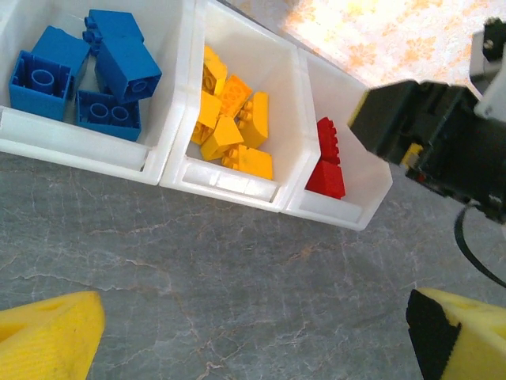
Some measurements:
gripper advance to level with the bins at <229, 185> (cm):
17.5
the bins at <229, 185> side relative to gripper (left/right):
left
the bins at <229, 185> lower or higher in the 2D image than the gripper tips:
higher
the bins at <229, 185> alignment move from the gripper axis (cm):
left 2.1 and down 4.2
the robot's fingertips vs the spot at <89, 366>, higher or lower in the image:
higher
